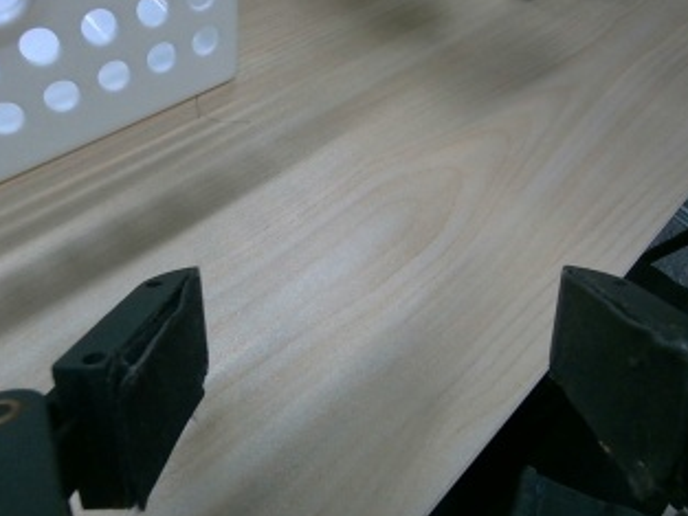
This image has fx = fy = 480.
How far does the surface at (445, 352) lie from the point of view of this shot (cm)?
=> The surface at (445, 352) sits about 13.0 cm away.
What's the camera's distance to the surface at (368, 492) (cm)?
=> It's about 10.9 cm away.
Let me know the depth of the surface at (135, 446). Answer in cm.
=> The surface at (135, 446) sits about 6.4 cm away.
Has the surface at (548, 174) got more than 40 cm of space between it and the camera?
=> No.
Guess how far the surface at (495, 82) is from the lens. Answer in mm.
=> That's 194 mm.
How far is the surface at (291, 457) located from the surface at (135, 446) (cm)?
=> roughly 5.3 cm
